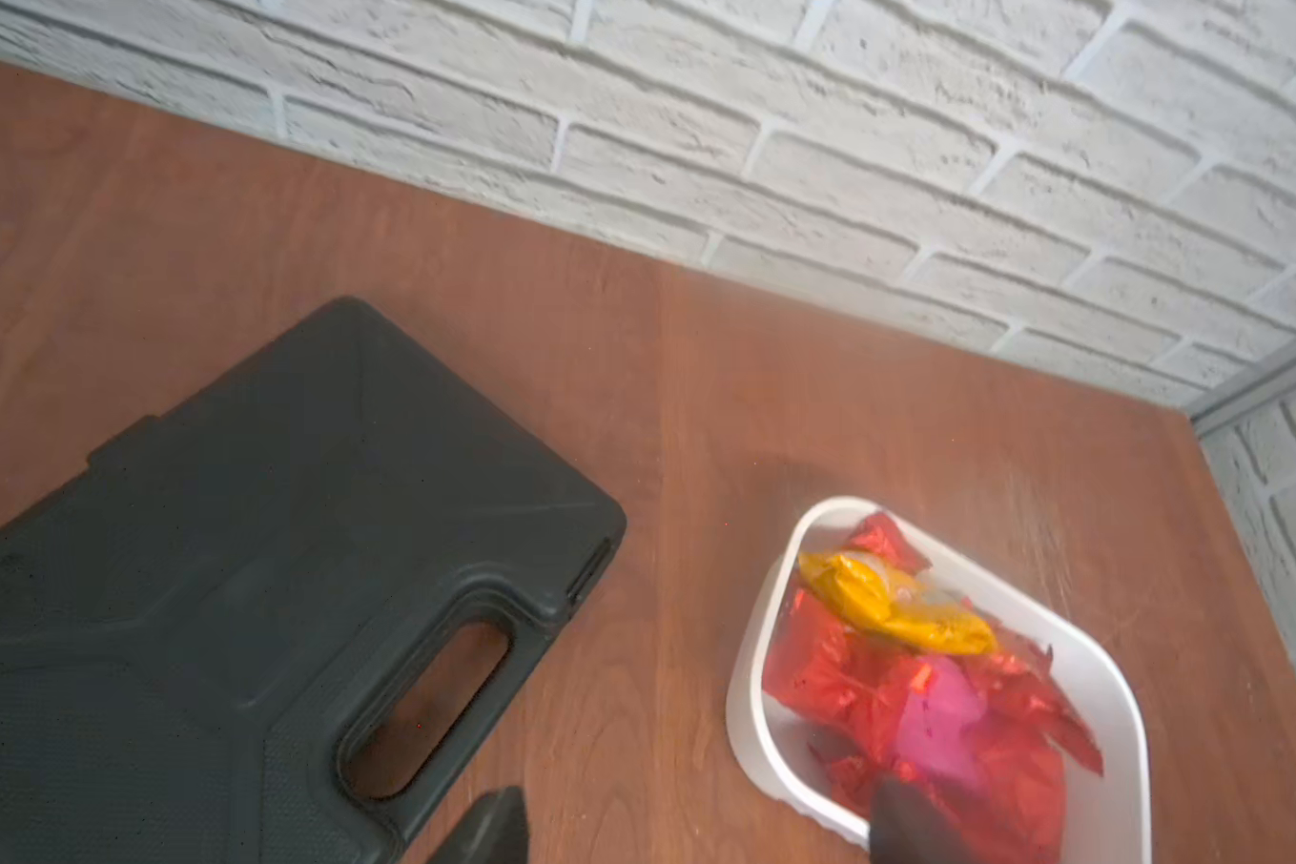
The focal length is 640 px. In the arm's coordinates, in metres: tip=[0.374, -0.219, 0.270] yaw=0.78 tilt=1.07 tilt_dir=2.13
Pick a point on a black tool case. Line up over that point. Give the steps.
Black tool case: at (110, 702)
Going straight down, the gripper lands at: (499, 851)
Gap right in the image ≈ -0.147 m
Gap up in the image ≈ 0.041 m
Image right, in the arm's axes = (cos(yaw), sin(yaw)) = (cos(0.78), sin(0.78)) = (0.711, 0.703)
Image up, in the arm's axes = (-sin(yaw), cos(yaw)) = (-0.703, 0.711)
Move = gap right × image right + gap up × image up = -0.147 × (0.711, 0.703) + 0.041 × (-0.703, 0.711) = (-0.133, -0.074) m
Target = tip + move = (0.374, -0.219) + (-0.133, -0.074) = (0.241, -0.293) m
Length of the move = √((-0.133)² + (-0.074)²) = 0.152 m
Lined up before the move (within 0.02 m)? 0.152 ≥ 0.02, so no
